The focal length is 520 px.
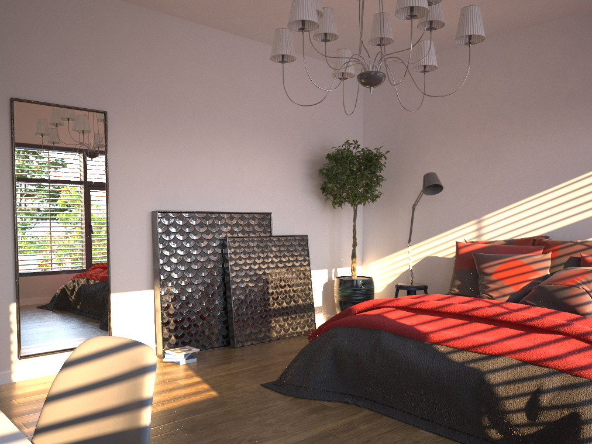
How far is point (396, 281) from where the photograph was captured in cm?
587

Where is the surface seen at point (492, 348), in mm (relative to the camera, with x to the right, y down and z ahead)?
(1031, 663, 2686)

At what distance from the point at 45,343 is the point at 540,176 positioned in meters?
4.36

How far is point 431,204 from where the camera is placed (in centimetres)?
554

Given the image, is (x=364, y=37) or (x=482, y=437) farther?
(x=364, y=37)

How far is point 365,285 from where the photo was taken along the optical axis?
5411mm

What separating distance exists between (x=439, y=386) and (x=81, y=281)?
9.05 feet

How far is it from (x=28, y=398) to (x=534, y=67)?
16.0 feet

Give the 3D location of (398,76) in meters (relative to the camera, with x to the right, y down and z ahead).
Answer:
(1.14, -1.62, 5.88)

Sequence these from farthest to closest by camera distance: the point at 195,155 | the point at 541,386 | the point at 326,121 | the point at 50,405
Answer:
the point at 326,121 > the point at 195,155 > the point at 541,386 > the point at 50,405

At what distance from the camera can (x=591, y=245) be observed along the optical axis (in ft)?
13.5

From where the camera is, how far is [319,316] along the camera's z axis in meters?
5.75

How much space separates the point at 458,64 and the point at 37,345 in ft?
15.1

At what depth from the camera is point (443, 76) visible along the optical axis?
17.9 feet

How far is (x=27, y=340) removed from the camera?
12.2 feet

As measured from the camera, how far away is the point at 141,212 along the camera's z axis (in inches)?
171

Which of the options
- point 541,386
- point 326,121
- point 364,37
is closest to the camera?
point 541,386

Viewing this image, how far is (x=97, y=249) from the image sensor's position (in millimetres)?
4078

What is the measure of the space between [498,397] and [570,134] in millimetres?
2912

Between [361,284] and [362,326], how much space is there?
6.75 feet

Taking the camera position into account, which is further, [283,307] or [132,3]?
[283,307]

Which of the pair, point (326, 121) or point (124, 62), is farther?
point (326, 121)

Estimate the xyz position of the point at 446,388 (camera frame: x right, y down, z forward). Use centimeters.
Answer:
(81, 89, 273)
